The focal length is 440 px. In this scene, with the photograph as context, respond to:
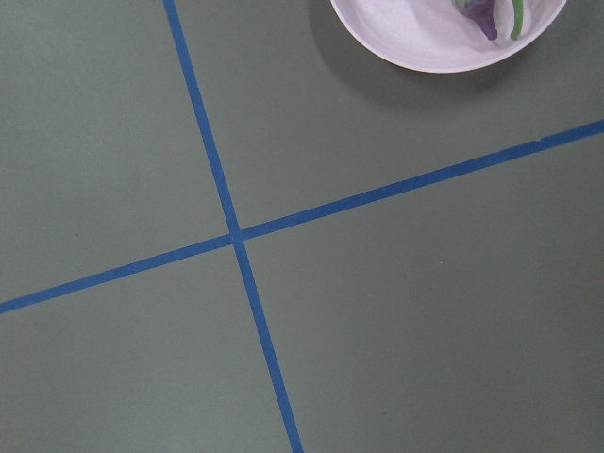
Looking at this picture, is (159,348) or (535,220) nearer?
(535,220)

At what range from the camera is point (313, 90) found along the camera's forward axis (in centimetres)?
38.7

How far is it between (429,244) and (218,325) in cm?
20.3

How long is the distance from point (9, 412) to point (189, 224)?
27.0 cm

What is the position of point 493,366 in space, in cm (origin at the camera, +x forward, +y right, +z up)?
(36.9, 16.1, -11.7)

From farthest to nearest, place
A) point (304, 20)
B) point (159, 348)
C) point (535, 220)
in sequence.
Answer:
point (159, 348)
point (304, 20)
point (535, 220)

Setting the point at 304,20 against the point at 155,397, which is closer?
the point at 304,20

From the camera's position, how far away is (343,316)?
38.6cm

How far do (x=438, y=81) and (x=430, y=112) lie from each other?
0.027 meters

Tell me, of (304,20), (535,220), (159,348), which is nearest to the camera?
(535,220)

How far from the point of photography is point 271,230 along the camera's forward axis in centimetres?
39.5

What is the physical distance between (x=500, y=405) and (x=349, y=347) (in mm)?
134

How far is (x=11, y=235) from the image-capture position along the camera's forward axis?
43.3cm

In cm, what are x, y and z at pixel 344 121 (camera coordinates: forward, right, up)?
(38.3, 3.8, 9.4)

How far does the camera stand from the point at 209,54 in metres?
0.401

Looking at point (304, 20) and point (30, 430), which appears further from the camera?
point (30, 430)

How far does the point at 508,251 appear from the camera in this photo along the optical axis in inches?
14.39

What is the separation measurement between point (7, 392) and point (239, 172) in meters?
0.324

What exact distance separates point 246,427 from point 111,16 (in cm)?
40.6

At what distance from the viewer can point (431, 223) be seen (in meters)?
0.374

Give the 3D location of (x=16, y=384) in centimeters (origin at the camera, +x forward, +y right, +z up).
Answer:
(43.5, -28.5, -15.6)

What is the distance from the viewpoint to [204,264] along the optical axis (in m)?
0.404

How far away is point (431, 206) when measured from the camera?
37.4cm
